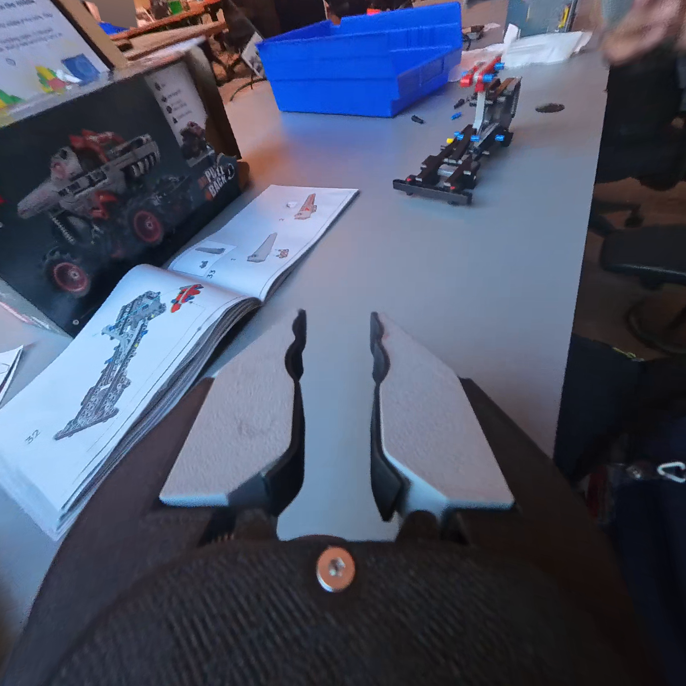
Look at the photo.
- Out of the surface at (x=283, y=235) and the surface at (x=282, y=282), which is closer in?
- The surface at (x=282, y=282) is closer to the camera.
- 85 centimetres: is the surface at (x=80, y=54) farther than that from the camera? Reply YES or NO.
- NO.
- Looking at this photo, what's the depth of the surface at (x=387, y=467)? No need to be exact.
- Around 7 centimetres.
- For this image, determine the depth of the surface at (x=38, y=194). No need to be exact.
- It's 24 centimetres away.
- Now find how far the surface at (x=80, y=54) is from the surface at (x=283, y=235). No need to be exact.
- That's roughly 33 centimetres.
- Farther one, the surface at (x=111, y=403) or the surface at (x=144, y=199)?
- The surface at (x=144, y=199) is the more distant one.
